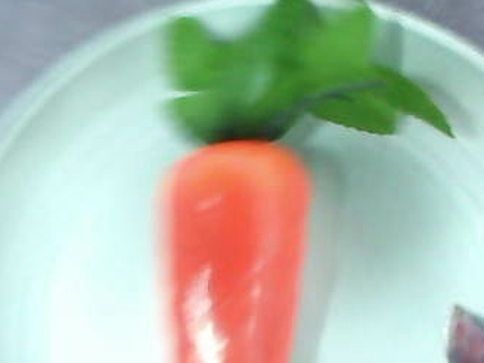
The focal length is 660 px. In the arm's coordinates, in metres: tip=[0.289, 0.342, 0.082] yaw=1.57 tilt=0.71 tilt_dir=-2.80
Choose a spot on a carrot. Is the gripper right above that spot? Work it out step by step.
Carrot: pixel (236, 285)
Going straight down, the gripper lands at: (283, 346)
Error right in the image: about -0.006 m
Error up in the image: about 0.014 m
Image right, in the arm's axes = (cos(yaw), sin(yaw)) = (cos(1.57), sin(1.57)) = (0.001, 1.000)
Image up, in the arm's axes = (-sin(yaw), cos(yaw)) = (-1.000, 0.001)
Move = error right * image right + error up * image up = -0.006 * (0.001, 1.000) + 0.014 * (-1.000, 0.001) = (-0.014, -0.006) m
New position = tip + move = (0.289, 0.342) + (-0.014, -0.006) = (0.275, 0.336) m
Distance to move = sqrt((-0.014)^2 + (-0.006)^2) = 0.015 m
Lined up (within 0.02 m)? 0.015 < 0.02, so yes
